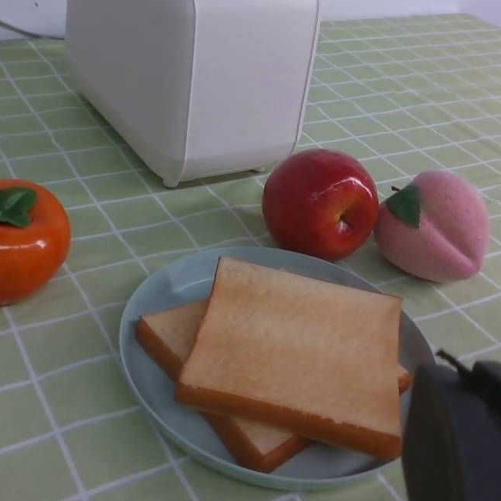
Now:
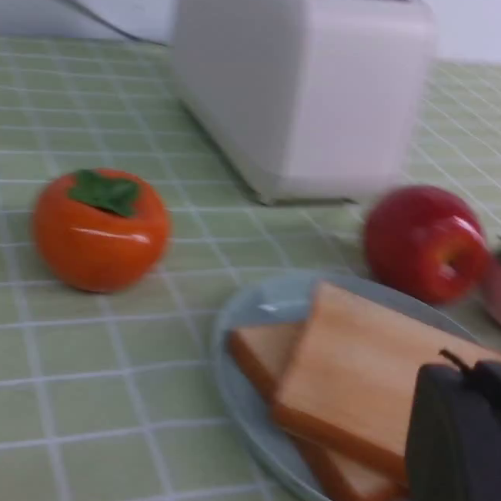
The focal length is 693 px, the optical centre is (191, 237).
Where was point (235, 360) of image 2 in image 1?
[142, 348]
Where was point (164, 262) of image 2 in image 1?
[68, 262]
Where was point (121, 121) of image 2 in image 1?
[20, 125]
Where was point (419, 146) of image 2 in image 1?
[323, 107]
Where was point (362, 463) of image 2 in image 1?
[264, 423]
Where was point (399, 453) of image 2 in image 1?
[299, 413]
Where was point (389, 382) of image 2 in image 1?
[289, 346]
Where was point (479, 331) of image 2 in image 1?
[377, 277]
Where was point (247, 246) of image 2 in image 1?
[153, 233]
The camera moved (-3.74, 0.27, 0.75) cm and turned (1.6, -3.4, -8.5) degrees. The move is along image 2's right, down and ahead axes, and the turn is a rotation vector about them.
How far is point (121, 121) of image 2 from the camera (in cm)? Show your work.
Match in image 1: (20, 125)
Lens distortion: small
Without the rotation = (20, 125) rotated by (-1.6, 3.4, 8.5) degrees = (80, 125)
Parallax in x = 80 - 121 = -41 px
Pixels from centre = 80 - 191 = -111 px
Depth = (focal length * move right - pixels from centre * move ahead) / parallax = (693 * (-3.74) - (-111) * 0.75) / (-41) = (-2591.82 - (-83.25)) / (-41) = -2508.57 / (-41) = 61.2 cm
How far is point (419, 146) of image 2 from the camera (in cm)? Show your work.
Match in image 1: (323, 107)
Lens distortion: small
Without the rotation = (323, 107) rotated by (-1.6, 3.4, 8.5) degrees = (382, 149)
Parallax in x = 382 - 419 = -37 px
Pixels from centre = 382 - 191 = 191 px
Depth = (focal length * move right - pixels from centre * move ahead) / parallax = (693 * (-3.74) - 191 * 0.75) / (-37) = (-2591.82 - 143.25) / (-37) = -2735.07 / (-37) = 73.9 cm
